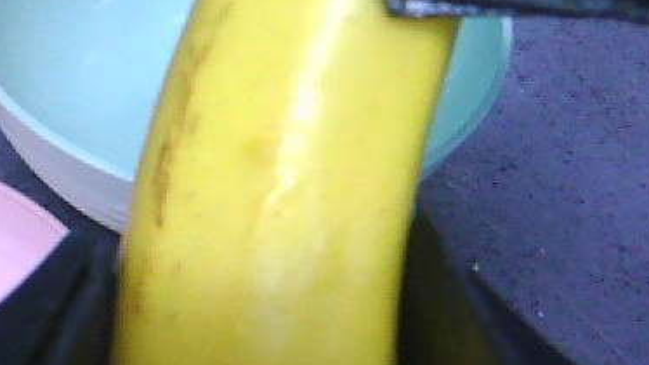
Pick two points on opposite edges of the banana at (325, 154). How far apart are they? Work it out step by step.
Actual span ≈ 3.6 cm
Edge pixels: (150, 132), (421, 166)
Apparent span = √((421 - 150)² + (166 - 132)²) = 273 px
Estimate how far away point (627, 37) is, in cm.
46.1
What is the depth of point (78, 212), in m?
0.335
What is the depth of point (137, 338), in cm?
10.7
